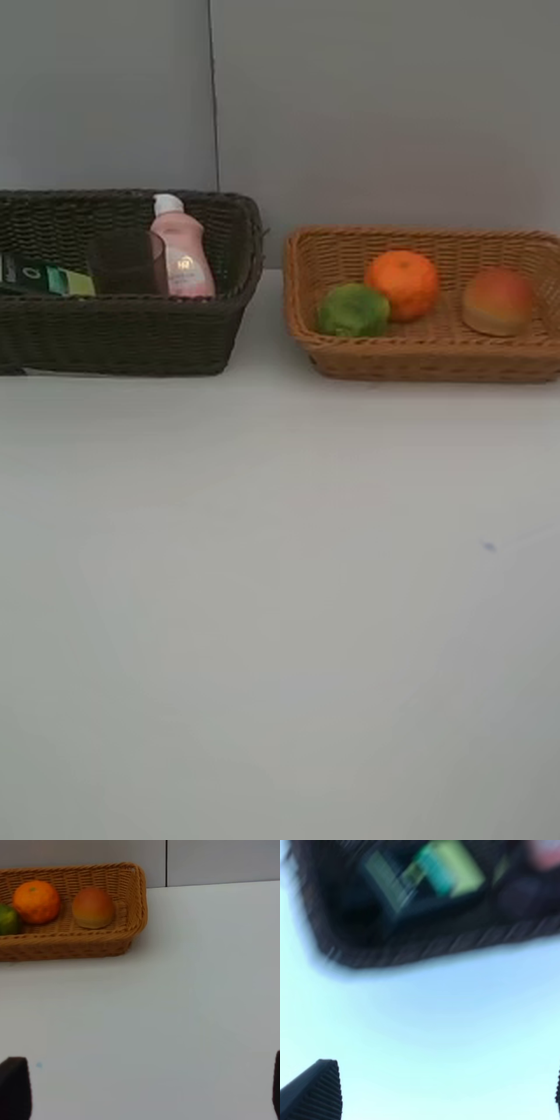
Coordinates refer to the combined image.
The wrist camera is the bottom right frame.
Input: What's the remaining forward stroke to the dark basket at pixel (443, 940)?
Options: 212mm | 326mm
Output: 212mm
